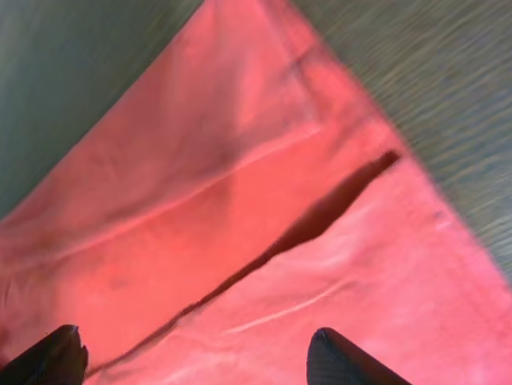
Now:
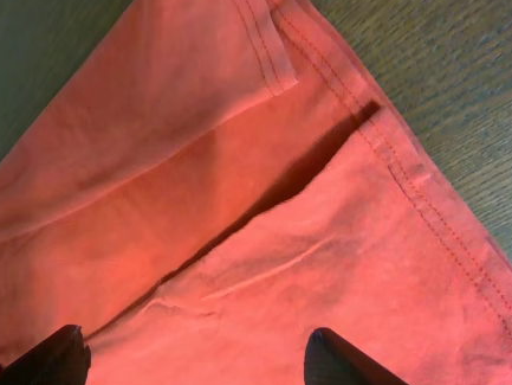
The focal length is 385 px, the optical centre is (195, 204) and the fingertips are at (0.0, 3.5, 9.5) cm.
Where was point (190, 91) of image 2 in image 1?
[216, 134]
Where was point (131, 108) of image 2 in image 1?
[160, 147]
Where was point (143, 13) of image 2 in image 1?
[173, 61]
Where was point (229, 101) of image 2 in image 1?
[251, 145]
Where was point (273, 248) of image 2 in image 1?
[293, 286]
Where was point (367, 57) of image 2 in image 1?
[388, 107]
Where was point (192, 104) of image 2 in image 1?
[216, 146]
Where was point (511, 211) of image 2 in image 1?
out of view
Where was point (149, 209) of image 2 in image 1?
[172, 242]
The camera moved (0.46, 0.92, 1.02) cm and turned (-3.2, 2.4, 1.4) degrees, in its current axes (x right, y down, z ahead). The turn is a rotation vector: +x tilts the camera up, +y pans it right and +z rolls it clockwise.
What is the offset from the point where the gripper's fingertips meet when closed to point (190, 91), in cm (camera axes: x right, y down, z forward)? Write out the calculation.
In image 1: (216, 134)
Lens distortion: small
Without the rotation = (216, 134) rotated by (3.2, -2.4, -1.4) degrees = (198, 111)
Disparity in y = 111 - 91 = 20 px
Pixels from centre = 111 - 204 = -93 px
Depth = (focal length * move down - pixels from centre * move ahead) / disparity = (385 * 0.92 - (-93) * 1.02) / 20 = (354.2 - (-94.86)) / 20 = 449.06 / 20 = 22.5 cm
Right of the camera = (x - centre x) * depth / focal length = (190 - 195) * 22.5 / 385 = -0.3 cm
Down from the camera = (y - centre y) * depth / focal length = (91 - 204) * 22.5 / 385 = -6.6 cm
From the fingertips = (right, down, depth) - fingertips = (-0.3, -6.6, 22.5) - (0.0, 3.5, 9.5) = (-0.3, -10.1, 13.0) cm
Is that point where the fingertips would close? no
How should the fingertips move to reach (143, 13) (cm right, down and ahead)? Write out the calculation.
In image 1: (173, 61)
Lens distortion: small
Without the rotation = (173, 61) rotated by (3.2, -2.4, -1.4) degrees = (152, 36)
Disparity in y = 36 - 13 = 23 px
Pixels from centre = 36 - 204 = -168 px
Depth = (focal length * move down - pixels from centre * move ahead) / disparity = (385 * 0.92 - (-168) * 1.02) / 23 = (354.2 - (-171.36)) / 23 = 525.56 / 23 = 22.9 cm
Right of the camera = (x - centre x) * depth / focal length = (143 - 195) * 22.9 / 385 = -3.1 cm
Down from the camera = (y - centre y) * depth / focal length = (13 - 204) * 22.9 / 385 = -11.4 cm
From the fingertips = (right, down, depth) - fingertips = (-3.1, -11.4, 22.9) - (0.0, 3.5, 9.5) = (-3.1, -14.9, 13.4) cm
Is that point where the fingertips would close? no
